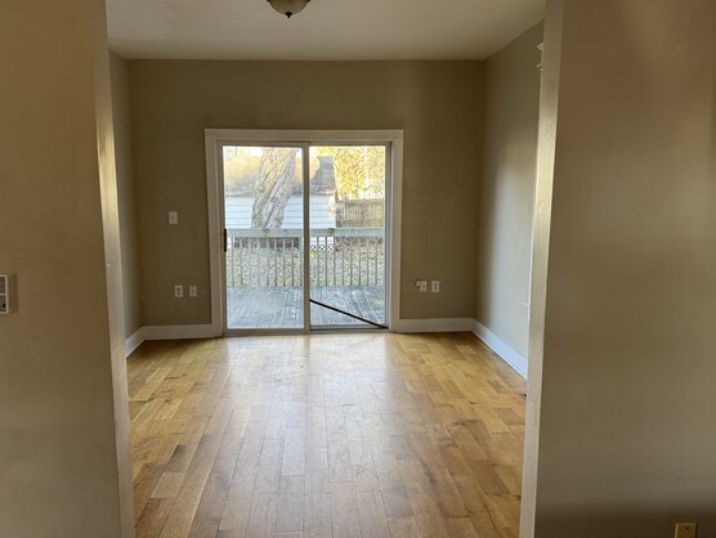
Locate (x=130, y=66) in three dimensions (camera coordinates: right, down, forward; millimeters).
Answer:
(-2077, -1852, 4927)

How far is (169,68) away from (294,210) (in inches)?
67.5

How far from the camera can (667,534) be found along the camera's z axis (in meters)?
1.73

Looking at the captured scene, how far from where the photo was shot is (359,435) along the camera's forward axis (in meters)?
3.18

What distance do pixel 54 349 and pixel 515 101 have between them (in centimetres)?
397

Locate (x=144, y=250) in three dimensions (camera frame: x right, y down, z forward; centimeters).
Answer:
(-203, -18, 514)

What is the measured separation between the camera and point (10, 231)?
1.45m

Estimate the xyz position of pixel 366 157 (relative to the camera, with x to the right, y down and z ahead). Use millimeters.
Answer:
(81, -1101, 5382)

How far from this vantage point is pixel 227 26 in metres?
3.93

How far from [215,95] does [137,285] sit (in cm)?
192

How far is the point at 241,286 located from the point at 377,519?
134 inches

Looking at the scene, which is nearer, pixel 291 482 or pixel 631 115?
pixel 631 115

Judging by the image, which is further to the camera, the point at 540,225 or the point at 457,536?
the point at 457,536

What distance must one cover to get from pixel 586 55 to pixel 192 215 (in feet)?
13.9

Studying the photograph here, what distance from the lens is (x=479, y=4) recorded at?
3.51 m

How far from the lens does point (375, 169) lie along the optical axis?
541 centimetres

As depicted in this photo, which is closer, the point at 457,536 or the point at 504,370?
the point at 457,536

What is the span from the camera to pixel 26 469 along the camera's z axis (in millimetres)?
1550

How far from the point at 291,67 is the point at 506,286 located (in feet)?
9.20

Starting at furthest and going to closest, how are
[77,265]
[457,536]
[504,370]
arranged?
[504,370] → [457,536] → [77,265]

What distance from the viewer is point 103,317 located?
149 centimetres

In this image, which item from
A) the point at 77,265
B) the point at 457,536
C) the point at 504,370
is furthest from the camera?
the point at 504,370

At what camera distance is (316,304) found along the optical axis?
5692 millimetres
